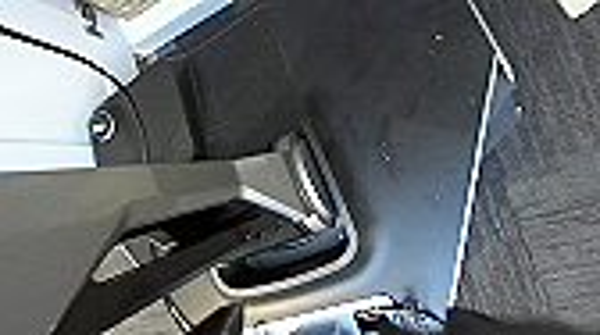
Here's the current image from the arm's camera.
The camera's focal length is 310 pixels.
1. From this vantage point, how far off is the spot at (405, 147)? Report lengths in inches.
14.9
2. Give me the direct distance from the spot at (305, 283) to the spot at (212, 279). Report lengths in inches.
5.2
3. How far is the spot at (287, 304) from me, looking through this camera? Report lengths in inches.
16.6
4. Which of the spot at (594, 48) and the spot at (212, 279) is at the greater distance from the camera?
spot at (594, 48)
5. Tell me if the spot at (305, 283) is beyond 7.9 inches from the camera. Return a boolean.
True
